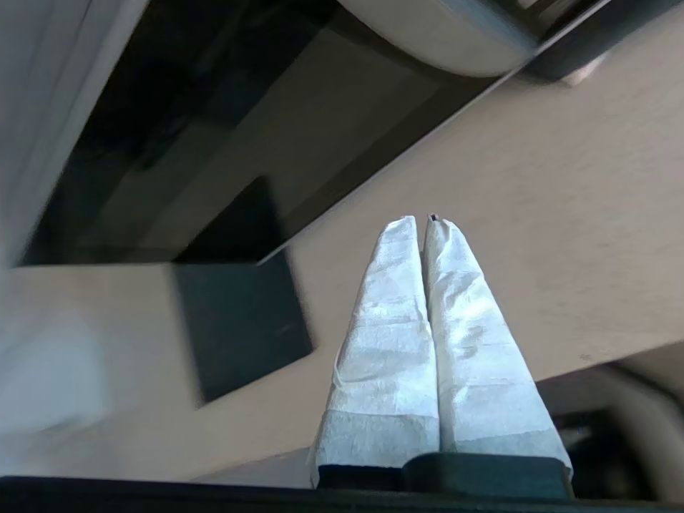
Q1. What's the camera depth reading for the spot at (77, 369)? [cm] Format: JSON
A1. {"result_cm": 112.0}

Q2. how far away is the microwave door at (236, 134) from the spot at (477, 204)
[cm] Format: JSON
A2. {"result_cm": 20.7}

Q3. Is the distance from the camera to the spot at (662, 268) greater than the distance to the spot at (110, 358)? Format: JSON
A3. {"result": false}

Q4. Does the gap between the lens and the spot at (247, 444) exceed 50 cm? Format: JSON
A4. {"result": true}

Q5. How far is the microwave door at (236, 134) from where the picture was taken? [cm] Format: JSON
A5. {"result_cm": 31.8}

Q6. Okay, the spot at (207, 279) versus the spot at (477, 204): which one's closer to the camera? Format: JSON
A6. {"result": "spot at (477, 204)"}

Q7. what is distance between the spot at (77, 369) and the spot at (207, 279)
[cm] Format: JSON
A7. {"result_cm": 63.4}

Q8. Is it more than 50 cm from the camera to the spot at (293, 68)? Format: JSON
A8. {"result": false}

